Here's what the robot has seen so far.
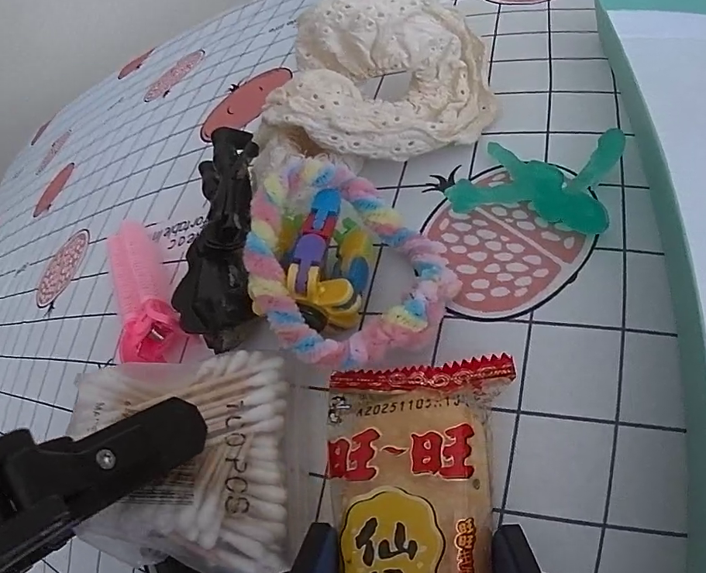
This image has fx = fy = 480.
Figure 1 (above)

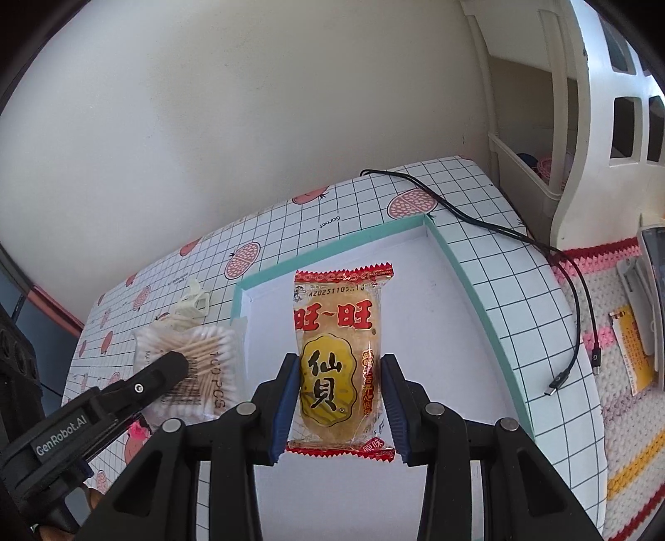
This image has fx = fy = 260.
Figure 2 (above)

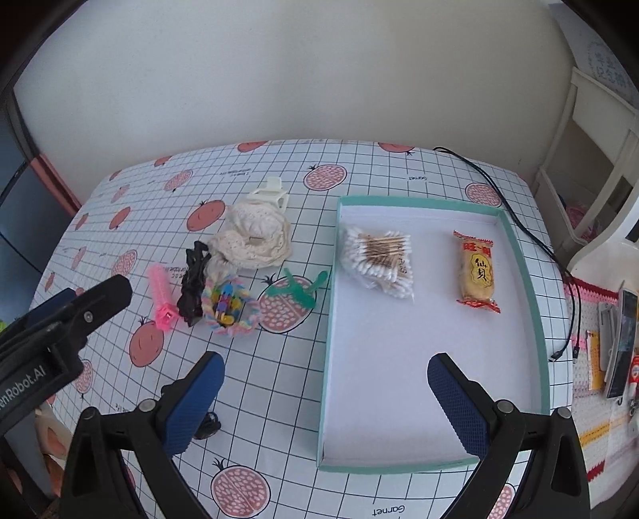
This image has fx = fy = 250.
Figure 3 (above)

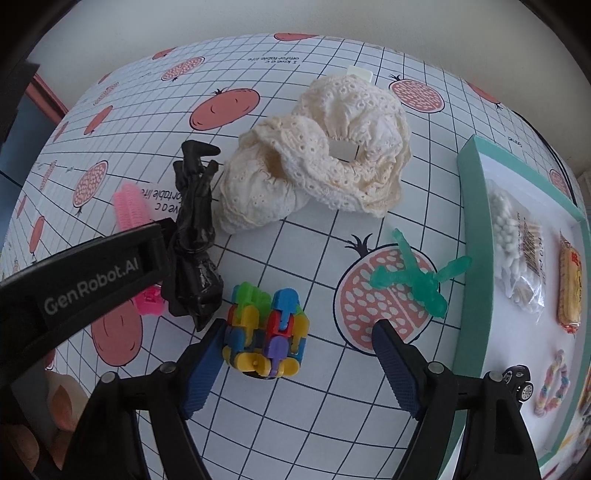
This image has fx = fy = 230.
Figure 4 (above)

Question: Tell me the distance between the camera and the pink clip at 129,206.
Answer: 5.0 inches

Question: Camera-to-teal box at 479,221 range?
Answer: 4.3 inches

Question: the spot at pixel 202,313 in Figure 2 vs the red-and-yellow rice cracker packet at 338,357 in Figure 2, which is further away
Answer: the spot at pixel 202,313 in Figure 2

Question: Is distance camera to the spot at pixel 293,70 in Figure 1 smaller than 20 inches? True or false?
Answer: true

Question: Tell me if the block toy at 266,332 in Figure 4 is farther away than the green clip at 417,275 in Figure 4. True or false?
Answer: false

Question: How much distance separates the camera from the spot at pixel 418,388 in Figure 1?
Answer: 4.7 inches

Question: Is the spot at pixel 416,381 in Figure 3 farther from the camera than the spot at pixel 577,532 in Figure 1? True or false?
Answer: true

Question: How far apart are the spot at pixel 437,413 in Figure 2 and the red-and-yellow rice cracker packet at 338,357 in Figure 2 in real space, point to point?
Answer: 1.9 inches

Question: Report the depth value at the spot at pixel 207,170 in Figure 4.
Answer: 4.6 inches

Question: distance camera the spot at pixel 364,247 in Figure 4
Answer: 5.2 inches

